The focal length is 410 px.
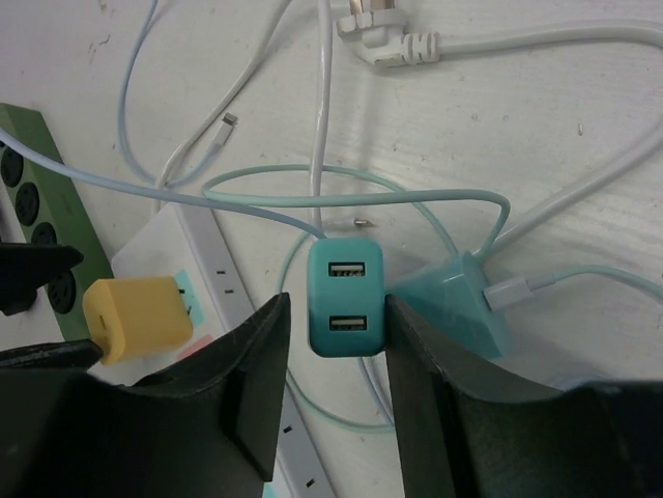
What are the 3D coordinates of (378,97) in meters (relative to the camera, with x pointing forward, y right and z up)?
(0.210, 0.020, 0.082)

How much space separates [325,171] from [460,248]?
0.279 ft

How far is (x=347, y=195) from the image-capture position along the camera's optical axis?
0.197m

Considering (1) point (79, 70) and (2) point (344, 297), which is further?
(1) point (79, 70)

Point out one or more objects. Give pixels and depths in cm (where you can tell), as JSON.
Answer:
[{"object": "teal wedge-shaped adapter", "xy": [455, 305], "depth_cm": 15.4}, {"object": "pale teal cable", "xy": [413, 195]}, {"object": "teal plug", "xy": [345, 294], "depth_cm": 13.3}]

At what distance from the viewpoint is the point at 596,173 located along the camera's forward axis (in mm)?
160

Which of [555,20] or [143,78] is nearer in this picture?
[555,20]

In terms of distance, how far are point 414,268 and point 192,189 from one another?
167 mm

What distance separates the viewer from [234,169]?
0.259 m

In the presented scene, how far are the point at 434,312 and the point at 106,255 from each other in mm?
285

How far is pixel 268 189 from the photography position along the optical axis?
24.5 cm

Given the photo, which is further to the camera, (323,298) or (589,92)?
(589,92)

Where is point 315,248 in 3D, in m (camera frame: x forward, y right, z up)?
(0.136, -0.008, 0.002)

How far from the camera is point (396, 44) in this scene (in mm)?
187

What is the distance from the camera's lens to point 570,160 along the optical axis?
16.6 centimetres

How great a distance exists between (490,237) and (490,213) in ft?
0.035

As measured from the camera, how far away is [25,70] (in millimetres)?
402

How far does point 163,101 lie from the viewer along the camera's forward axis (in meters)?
0.296
